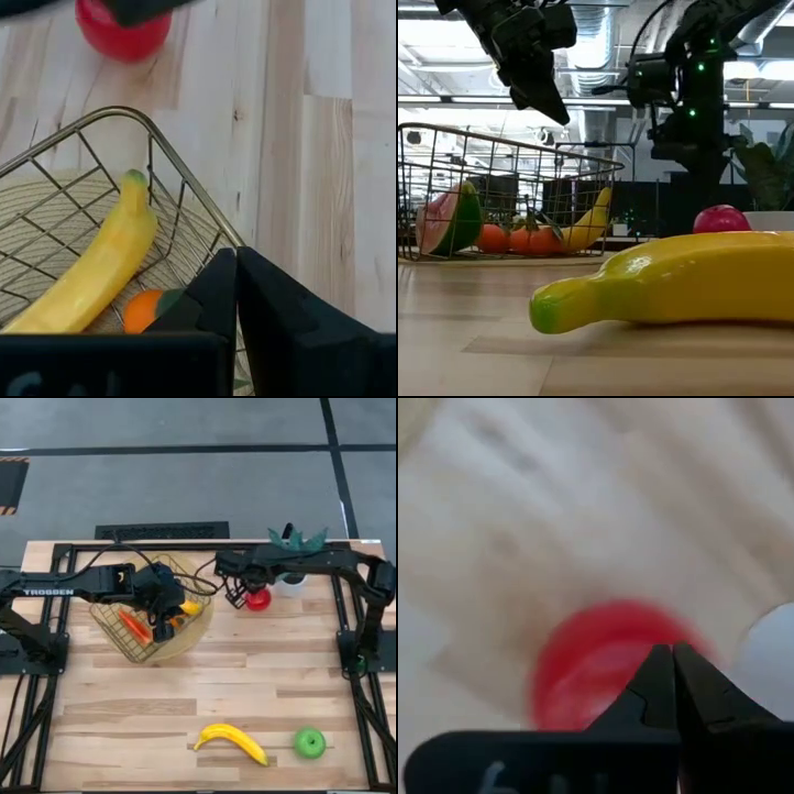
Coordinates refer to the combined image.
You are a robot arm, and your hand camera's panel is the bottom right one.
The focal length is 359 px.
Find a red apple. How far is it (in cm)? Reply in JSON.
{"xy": [598, 662], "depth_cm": 18.3}
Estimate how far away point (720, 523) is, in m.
0.20
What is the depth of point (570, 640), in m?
0.18
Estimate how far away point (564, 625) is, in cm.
18.1
